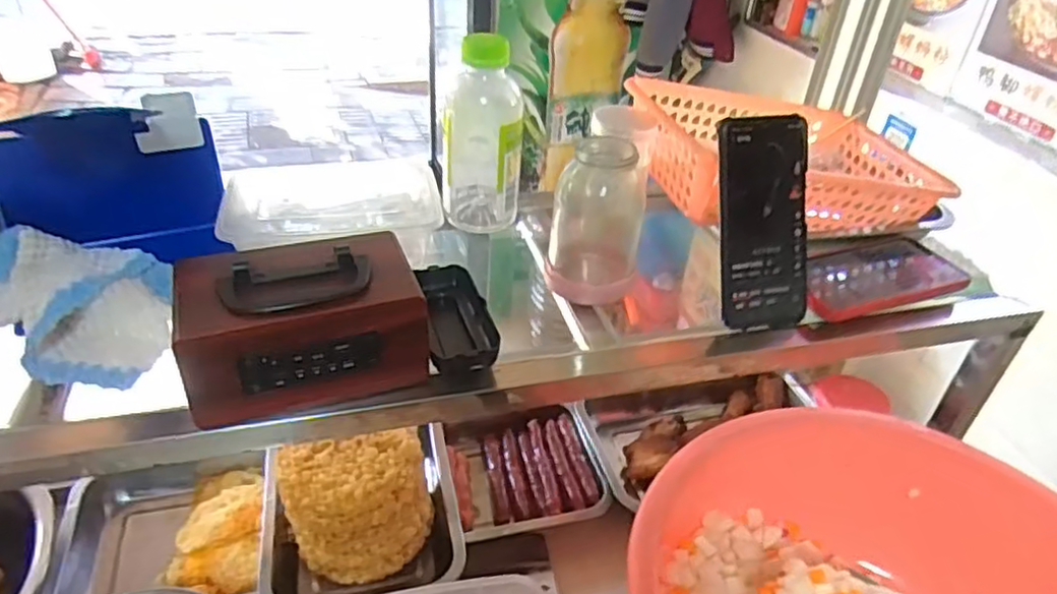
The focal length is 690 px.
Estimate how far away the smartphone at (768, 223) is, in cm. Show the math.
Edge pixels: (763, 116), (768, 329)
Real size parallel to the image plane ≈ 16.8 cm
Size in pixels = √((768 - 763)² + (329 - 116)²) = 213 px
Distance from the camera = focal length × real size / size in pixels = 690 × 16.8 / 213 = 54.4 cm
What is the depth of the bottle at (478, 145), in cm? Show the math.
Edge pixels: (481, 33), (481, 234)
Real size parallel to the image plane ≈ 18.5 cm
Size in pixels = 234 - 33 = 201 px
Distance from the camera = focal length × real size / size in pixels = 690 × 18.5 / 201 = 63.5 cm
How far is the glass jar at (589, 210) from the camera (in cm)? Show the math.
Edge pixels: (608, 135), (586, 306)
Real size parallel to the image plane ≈ 14.0 cm
Size in pixels = √((608 - 586)² + (306 - 135)²) = 172 px
Distance from the camera = focal length × real size / size in pixels = 690 × 14.0 / 172 = 56.2 cm
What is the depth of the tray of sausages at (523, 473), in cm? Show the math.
Edge pixels: (464, 532), (612, 503)
Real size parallel to the image plane ≈ 18.1 cm
Size in pixels = √((612 - 464)² + (532 - 503)²) = 151 px
Distance from the camera = focal length × real size / size in pixels = 690 × 18.1 / 151 = 82.7 cm
